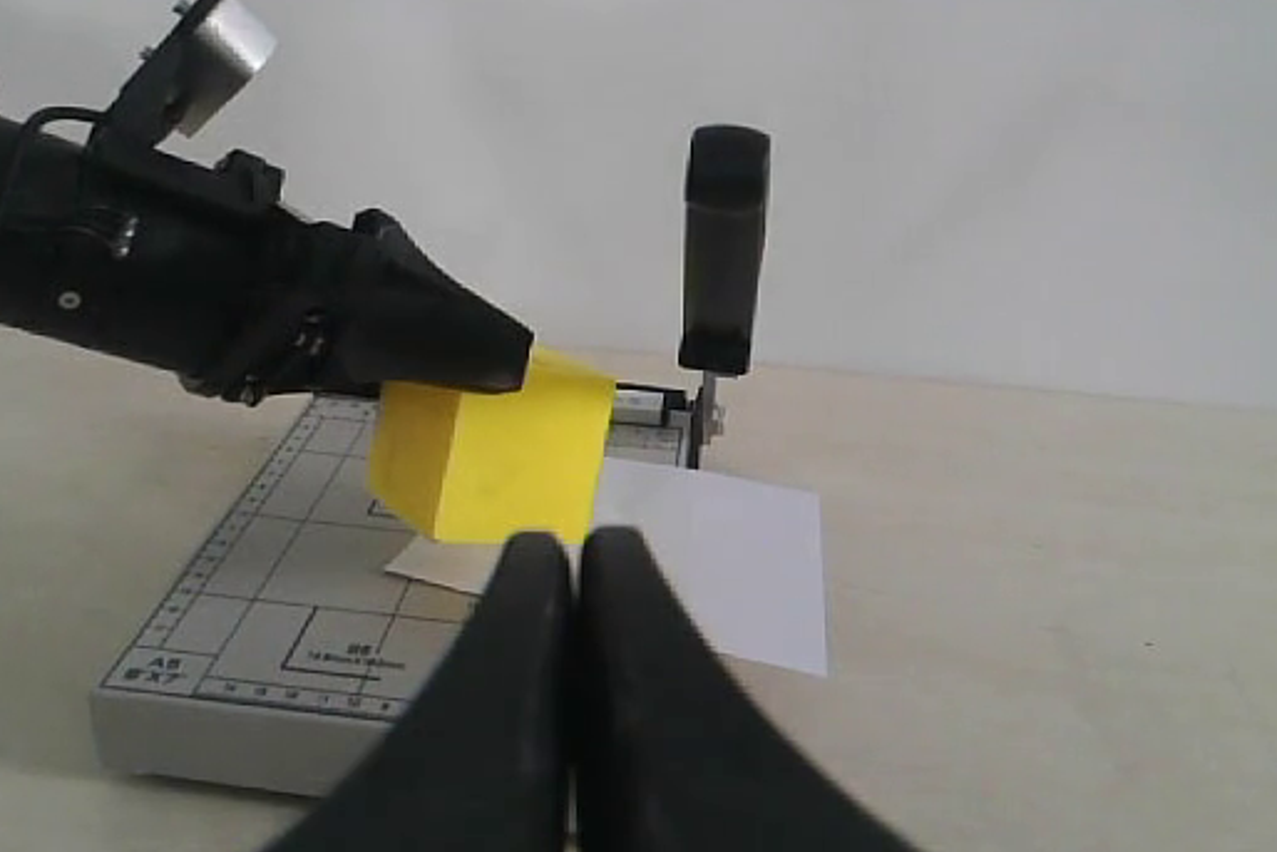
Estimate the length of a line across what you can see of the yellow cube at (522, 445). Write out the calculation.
True size ≈ 8.3 cm
Edges: (373, 445), (604, 445)
Size in the image = 604 − 373 = 231 px
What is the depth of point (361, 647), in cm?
41.0
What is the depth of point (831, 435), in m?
0.630
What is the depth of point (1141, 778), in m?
0.415
